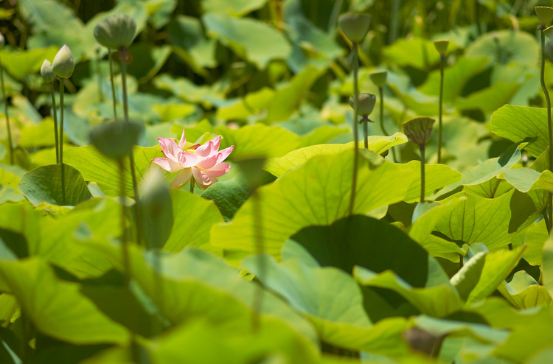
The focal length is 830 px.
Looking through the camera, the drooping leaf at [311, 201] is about 5 ft away.
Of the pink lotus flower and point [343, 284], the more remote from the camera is the pink lotus flower.
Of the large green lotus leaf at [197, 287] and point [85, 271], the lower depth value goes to the large green lotus leaf at [197, 287].
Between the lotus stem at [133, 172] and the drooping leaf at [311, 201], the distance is 1 ft.
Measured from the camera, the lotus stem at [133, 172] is 5 ft away.
